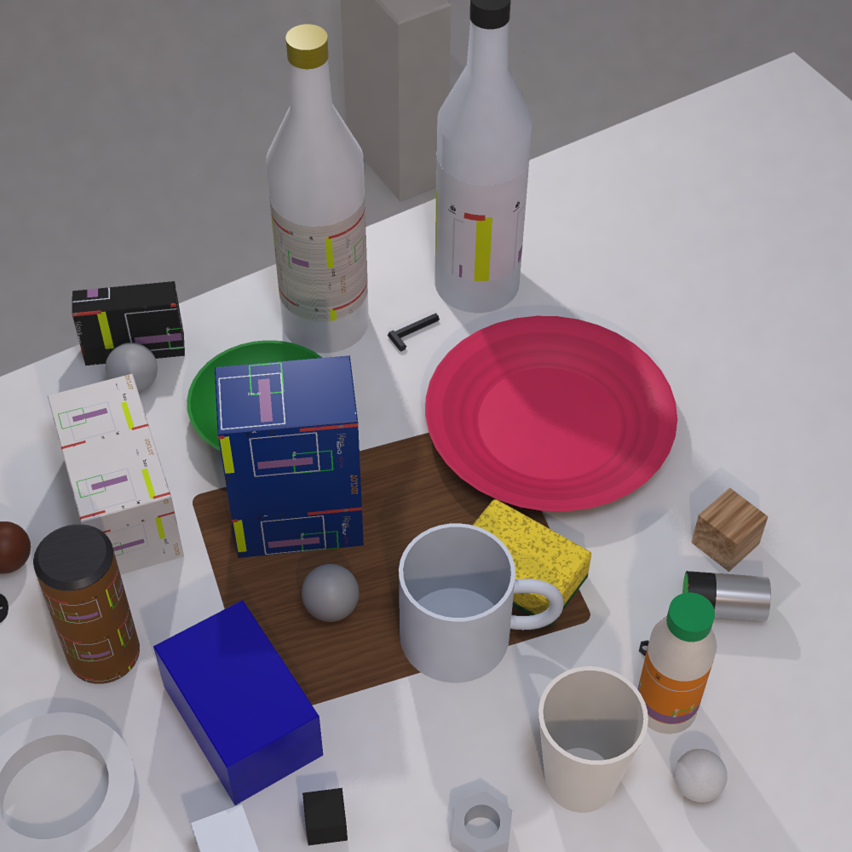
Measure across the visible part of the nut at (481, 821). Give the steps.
Actual size ≈ 3.8 cm
Opposite edges: (453, 820), (510, 824)
Apparent size = √((510 - 453)² + (824 - 820)²) = 57 px
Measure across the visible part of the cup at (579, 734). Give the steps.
Actual size ≈ 6.6 cm
Opposite edges: (538, 712), (630, 761)
Apparent size = √((630 - 538)² + (761 - 712)²) = 104 px
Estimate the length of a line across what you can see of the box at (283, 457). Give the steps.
Actual size ≈ 9.7 cm
Opposite edges: (222, 463), (358, 450)
Apparent size = √((358 - 222)² + (463 - 450)²) = 137 px
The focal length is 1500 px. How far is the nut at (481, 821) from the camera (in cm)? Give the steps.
Distance = focal length × actual size / apparent size = 1500 × 3.8 / 57 = 100.0 cm
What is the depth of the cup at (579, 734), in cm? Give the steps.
Distance = focal length × actual size / apparent size = 1500 × 6.6 / 104 = 95.2 cm
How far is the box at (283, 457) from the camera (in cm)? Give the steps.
Distance = focal length × actual size / apparent size = 1500 × 9.7 / 137 = 106.2 cm
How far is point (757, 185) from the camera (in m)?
1.431
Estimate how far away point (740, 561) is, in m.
1.164
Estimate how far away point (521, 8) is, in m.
2.993
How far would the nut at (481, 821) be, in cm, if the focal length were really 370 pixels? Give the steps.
Distance = focal length × actual size / apparent size = 370 × 3.8 / 57 = 24.7 cm
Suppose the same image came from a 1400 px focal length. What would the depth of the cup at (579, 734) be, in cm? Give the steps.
Distance = focal length × actual size / apparent size = 1400 × 6.6 / 104 = 88.8 cm
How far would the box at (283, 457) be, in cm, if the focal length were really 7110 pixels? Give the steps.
Distance = focal length × actual size / apparent size = 7110 × 9.7 / 137 = 503.4 cm
